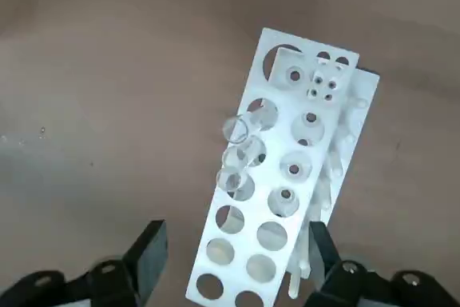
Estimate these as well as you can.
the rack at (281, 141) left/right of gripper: Right.
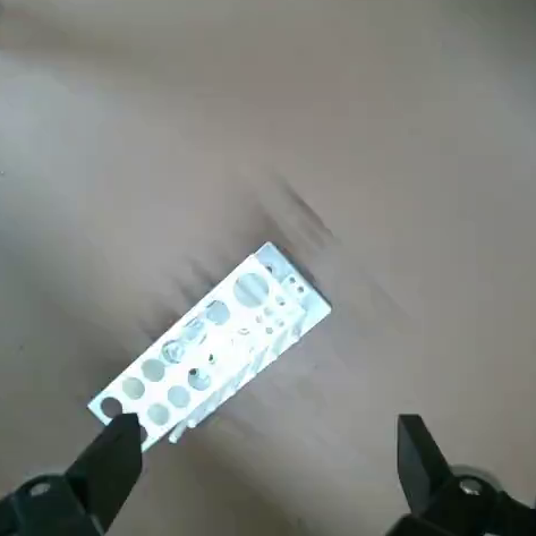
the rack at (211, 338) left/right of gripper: Left.
